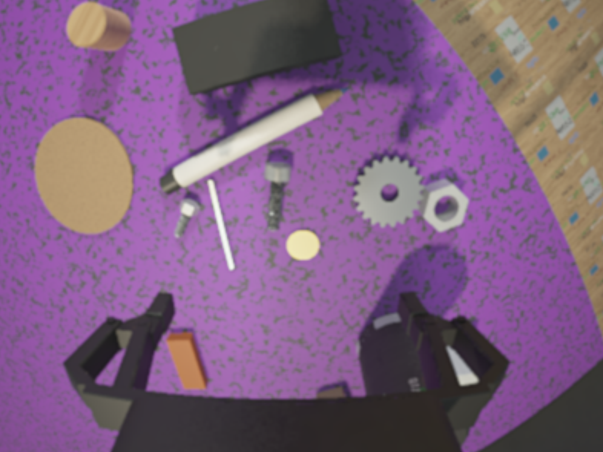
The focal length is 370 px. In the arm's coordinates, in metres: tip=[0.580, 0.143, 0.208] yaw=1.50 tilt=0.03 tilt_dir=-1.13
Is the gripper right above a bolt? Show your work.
Bolt: at (276, 178)
Spot straight below the gripper: (290, 220)
Error right in the picture ≈ -0.009 m
Error up in the picture ≈ 0.037 m
Picture right, in the arm's axes = (cos(yaw), sin(yaw)) = (cos(1.50), sin(1.50)) = (0.071, 0.997)
Picture up, in the arm's axes = (-sin(yaw), cos(yaw)) = (-0.997, 0.071)
Move = error right × picture right + error up × picture up = -0.009 × (0.071, 0.997) + 0.037 × (-0.997, 0.071) = (-0.038, -0.006) m
Goal = tip + move = (0.580, 0.143) + (-0.038, -0.006) = (0.542, 0.137) m
Length of the move = √((-0.038)² + (-0.006)²) = 0.038 m
Lined up (within 0.02 m)? 0.038 ≥ 0.02, so no
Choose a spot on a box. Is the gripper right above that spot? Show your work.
Box: at (257, 40)
Spot straight below the gripper: (290, 220)
Error right in the picture ≈ -0.018 m
Error up in the picture ≈ 0.126 m
Picture right, in the arm's axes = (cos(yaw), sin(yaw)) = (cos(1.50), sin(1.50)) = (0.071, 0.997)
Picture up, in the arm's axes = (-sin(yaw), cos(yaw)) = (-0.997, 0.071)
Move = error right × picture right + error up × picture up = -0.018 × (0.071, 0.997) + 0.126 × (-0.997, 0.071) = (-0.127, -0.009) m
Goal = tip + move = (0.580, 0.143) + (-0.127, -0.009) = (0.453, 0.134) m
Length of the move = √((-0.127)² + (-0.009)²) = 0.127 m
Lined up (within 0.02 m)? 0.127 ≥ 0.02, so no
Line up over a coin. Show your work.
Coin: at (303, 244)
Spot straight below the gripper: (290, 220)
Error right in the picture ≈ 0.010 m
Error up in the picture ≈ -0.018 m
Picture right, in the arm's axes = (cos(yaw), sin(yaw)) = (cos(1.50), sin(1.50)) = (0.071, 0.997)
Picture up, in the arm's axes = (-sin(yaw), cos(yaw)) = (-0.997, 0.071)
Move = error right × picture right + error up × picture up = 0.010 × (0.071, 0.997) + (-0.018) × (-0.997, 0.071) = (0.019, 0.009) m
Goal = tip + move = (0.580, 0.143) + (0.019, 0.009) = (0.599, 0.152) m
Length of the move = √(0.019² + 0.009²) = 0.021 m
Already lined up (within 0.02 m)? 0.021 ≥ 0.02, so no
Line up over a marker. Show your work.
Marker: at (247, 140)
Spot straight below the gripper: (290, 220)
Error right in the picture ≈ -0.028 m
Error up in the picture ≈ 0.063 m
Picture right, in the arm's axes = (cos(yaw), sin(yaw)) = (cos(1.50), sin(1.50)) = (0.071, 0.997)
Picture up, in the arm's axes = (-sin(yaw), cos(yaw)) = (-0.997, 0.071)
Move = error right × picture right + error up × picture up = -0.028 × (0.071, 0.997) + 0.063 × (-0.997, 0.071) = (-0.065, -0.023) m
Goal = tip + move = (0.580, 0.143) + (-0.065, -0.023) = (0.515, 0.120) m
Length of the move = √((-0.065)² + (-0.023)²) = 0.069 m
Already lined up (within 0.02 m)? 0.069 ≥ 0.02, so no
